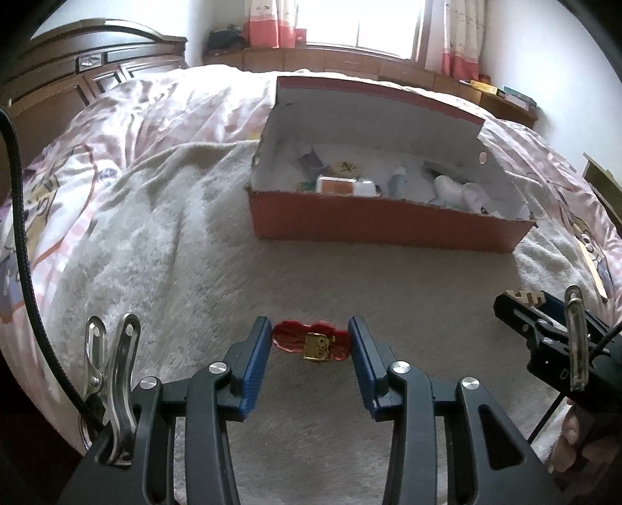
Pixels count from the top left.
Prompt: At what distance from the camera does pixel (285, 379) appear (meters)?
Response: around 0.129 m

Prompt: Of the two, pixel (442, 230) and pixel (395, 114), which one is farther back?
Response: pixel (395, 114)

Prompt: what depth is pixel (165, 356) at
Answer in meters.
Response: around 0.119 m

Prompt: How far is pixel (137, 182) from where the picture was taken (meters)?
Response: around 0.220 m

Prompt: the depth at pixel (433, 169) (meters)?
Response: around 0.256 m

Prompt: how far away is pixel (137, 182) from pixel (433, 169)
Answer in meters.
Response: around 0.365 m

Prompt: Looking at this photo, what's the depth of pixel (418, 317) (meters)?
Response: around 0.156 m

